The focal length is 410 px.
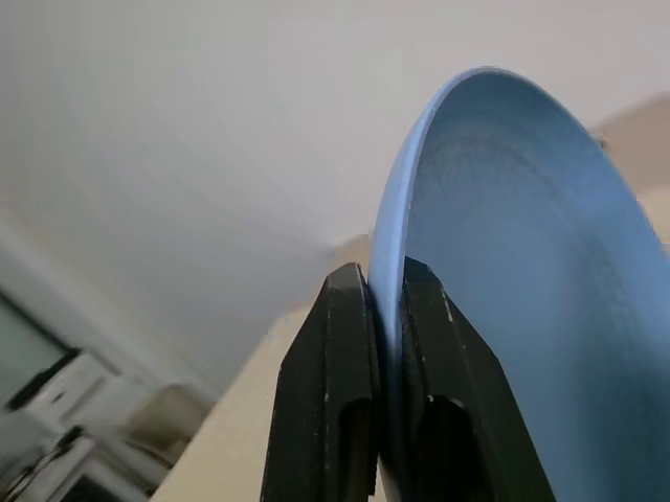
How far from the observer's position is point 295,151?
2.538ft

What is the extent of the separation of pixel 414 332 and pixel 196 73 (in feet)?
2.644

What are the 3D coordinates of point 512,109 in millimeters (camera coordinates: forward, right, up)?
(155, 69, 54)

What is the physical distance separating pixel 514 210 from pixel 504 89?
0.049 meters

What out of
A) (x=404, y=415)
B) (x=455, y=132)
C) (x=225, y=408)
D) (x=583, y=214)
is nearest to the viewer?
(x=404, y=415)

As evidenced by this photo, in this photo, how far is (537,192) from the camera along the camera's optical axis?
17.8cm

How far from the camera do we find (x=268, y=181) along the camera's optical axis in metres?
0.831

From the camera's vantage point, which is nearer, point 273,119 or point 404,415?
point 404,415

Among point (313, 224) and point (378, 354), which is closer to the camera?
point (378, 354)

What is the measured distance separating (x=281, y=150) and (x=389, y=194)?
725 mm

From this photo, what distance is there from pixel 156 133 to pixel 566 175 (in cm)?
83.8

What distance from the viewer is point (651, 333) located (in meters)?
0.181

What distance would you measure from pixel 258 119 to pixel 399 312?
74.9 centimetres

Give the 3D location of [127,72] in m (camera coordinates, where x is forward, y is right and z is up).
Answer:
(0.789, -0.391, 0.345)

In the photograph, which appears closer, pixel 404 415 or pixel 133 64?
pixel 404 415

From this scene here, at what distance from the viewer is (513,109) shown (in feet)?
0.511

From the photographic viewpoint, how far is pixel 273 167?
2.652 feet

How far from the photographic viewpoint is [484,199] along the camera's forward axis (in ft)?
0.510

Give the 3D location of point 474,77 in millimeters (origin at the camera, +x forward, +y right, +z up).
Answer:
(128, 45, 54)

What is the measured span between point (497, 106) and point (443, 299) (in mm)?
106

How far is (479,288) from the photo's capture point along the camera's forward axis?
15.0cm

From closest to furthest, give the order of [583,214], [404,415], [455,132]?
[404,415] < [455,132] < [583,214]

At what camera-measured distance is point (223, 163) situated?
0.842 metres
